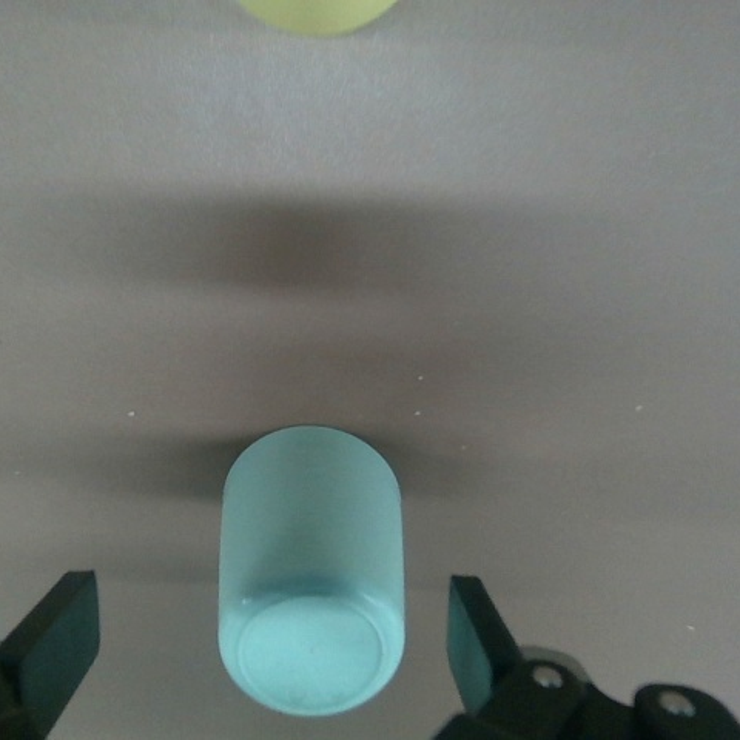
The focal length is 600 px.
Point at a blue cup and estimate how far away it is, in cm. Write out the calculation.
Position in the image: (312, 531)
Edges: (219, 571), (403, 571)
Apparent size = 403 - 219 = 184 px
Physical size ≈ 6.2 cm
Depth = focal length · physical size / apparent size = 600 · 6.2 / 184 = 20.2 cm
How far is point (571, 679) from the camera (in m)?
0.104
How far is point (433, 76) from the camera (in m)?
0.201
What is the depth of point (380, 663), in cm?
18.0
